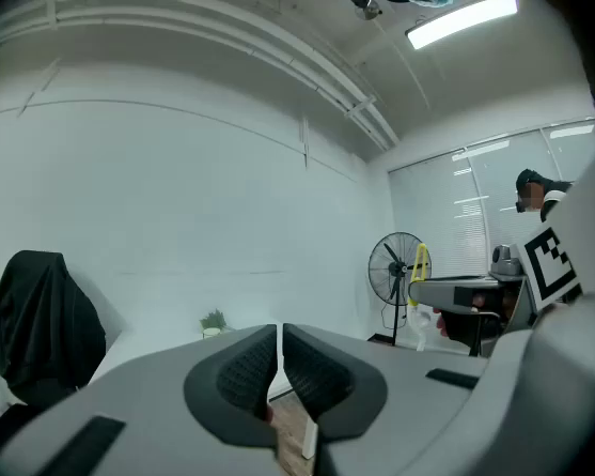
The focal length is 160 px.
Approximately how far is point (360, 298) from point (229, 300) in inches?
63.54

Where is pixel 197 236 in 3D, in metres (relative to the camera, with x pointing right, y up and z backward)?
(-0.584, 0.012, -0.835)

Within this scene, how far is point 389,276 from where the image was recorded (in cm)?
174.6

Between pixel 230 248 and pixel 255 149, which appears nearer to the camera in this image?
pixel 230 248

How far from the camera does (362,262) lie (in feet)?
6.530

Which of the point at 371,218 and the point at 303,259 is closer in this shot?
the point at 303,259

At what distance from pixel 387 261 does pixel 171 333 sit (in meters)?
2.062

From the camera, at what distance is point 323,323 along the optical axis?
142.2 centimetres

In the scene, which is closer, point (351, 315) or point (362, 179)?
point (351, 315)

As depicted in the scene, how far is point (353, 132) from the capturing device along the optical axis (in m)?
2.378

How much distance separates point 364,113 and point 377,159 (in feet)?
2.810

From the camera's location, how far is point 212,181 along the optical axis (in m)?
0.925

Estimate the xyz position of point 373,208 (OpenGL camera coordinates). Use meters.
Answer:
(1.153, 0.460, -2.356)

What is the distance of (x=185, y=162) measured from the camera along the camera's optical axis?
2.684ft

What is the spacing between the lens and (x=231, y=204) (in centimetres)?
99.8

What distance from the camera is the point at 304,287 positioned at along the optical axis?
1318 mm

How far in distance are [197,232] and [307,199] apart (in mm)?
971

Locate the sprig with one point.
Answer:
(216, 321)
